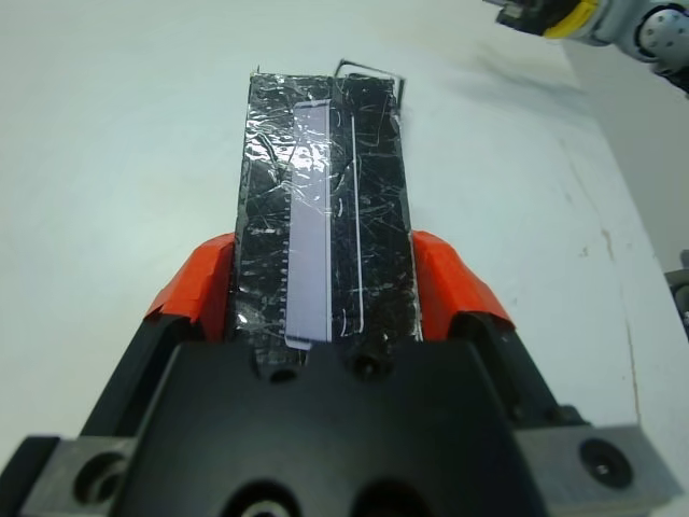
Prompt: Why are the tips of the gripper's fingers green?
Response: They are not green, but red-orange.

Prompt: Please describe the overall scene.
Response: A two-fingered gripper holds a rectangular object covered in shiny, wrinkled film above a plain work surface. Part of another mechanical device is visible in the upper right corner.

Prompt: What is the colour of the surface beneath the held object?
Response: The surface is white.

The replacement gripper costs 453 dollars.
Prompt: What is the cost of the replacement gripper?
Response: The replacement gripper costs 453 dollars.

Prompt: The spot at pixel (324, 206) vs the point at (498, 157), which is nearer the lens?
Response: The spot at pixel (324, 206).

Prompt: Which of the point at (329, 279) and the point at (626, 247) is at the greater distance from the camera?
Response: The point at (626, 247).

